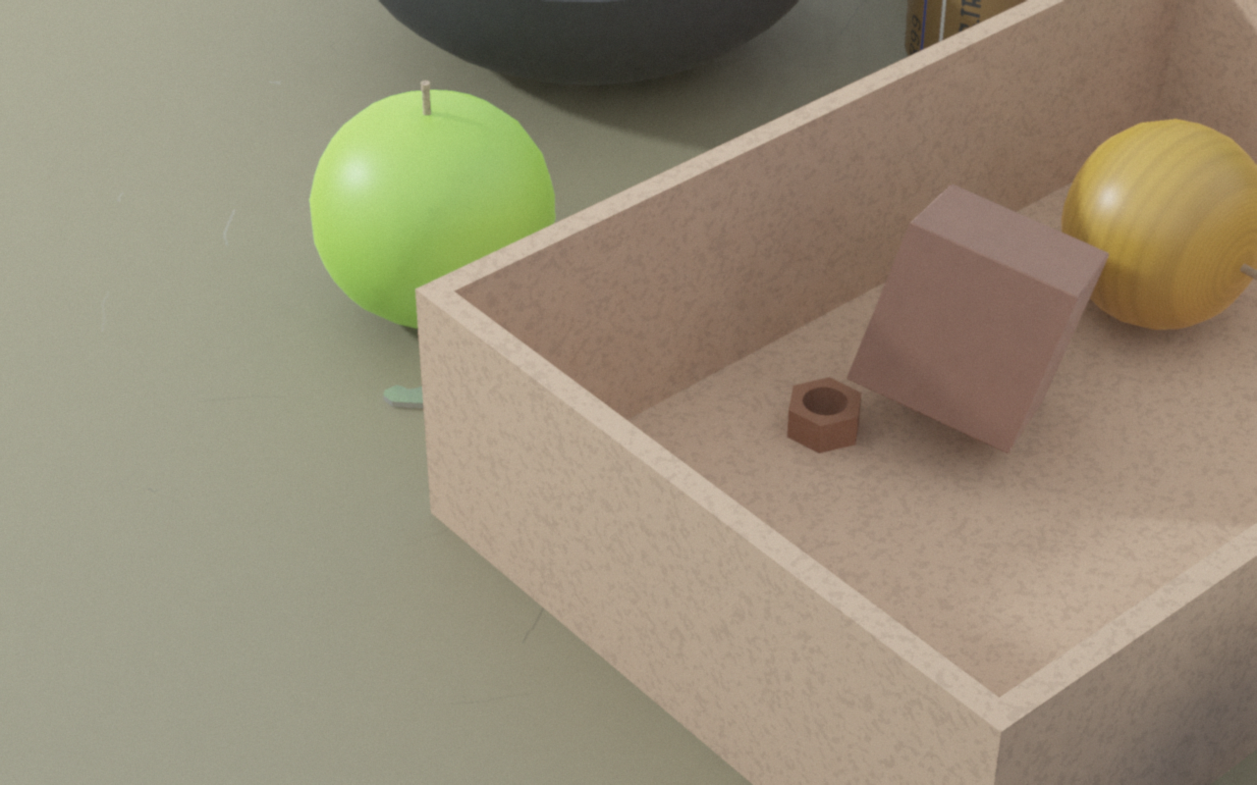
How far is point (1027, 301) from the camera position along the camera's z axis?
63.1 cm

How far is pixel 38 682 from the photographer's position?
1.985 ft

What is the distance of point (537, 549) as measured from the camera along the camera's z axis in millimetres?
615

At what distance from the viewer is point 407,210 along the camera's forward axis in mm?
676

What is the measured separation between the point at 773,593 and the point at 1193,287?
8.17 inches

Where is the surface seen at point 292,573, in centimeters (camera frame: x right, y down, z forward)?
(-8.9, 4.8, 63.6)

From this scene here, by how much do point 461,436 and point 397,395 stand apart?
0.07 meters

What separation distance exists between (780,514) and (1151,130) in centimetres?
15.8

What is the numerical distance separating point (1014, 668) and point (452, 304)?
6.61 inches

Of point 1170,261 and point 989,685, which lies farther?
point 1170,261

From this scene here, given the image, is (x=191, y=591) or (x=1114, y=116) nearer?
(x=191, y=591)

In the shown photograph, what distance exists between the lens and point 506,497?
0.62 meters

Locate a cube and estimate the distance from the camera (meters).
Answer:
(976, 316), 0.637 meters

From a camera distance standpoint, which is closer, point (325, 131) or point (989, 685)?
point (989, 685)

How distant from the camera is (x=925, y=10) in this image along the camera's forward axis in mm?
813

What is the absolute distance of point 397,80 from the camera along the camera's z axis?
83.2 cm

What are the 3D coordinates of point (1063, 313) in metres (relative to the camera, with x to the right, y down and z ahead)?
(0.113, -0.021, 0.628)

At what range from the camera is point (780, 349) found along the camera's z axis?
0.71 m
